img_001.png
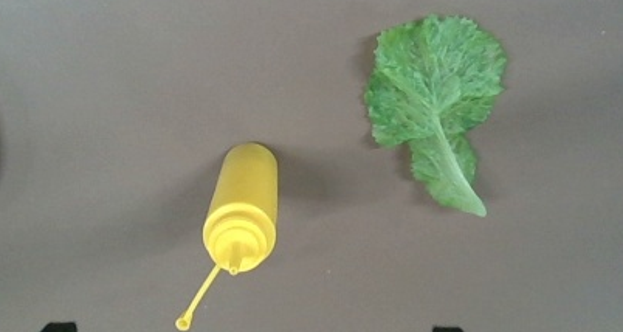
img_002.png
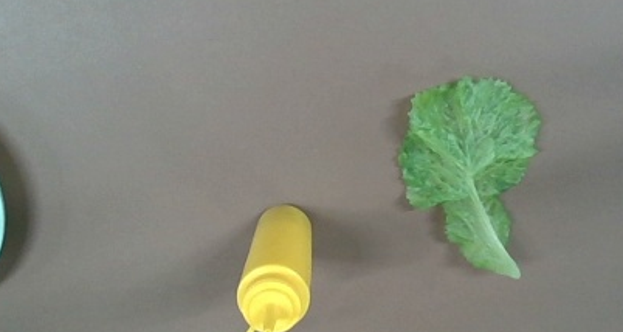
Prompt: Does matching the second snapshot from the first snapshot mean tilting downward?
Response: No

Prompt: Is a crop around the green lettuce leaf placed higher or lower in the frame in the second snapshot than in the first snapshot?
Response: Lower

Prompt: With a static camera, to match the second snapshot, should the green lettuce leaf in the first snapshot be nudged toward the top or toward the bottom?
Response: Toward the bottom

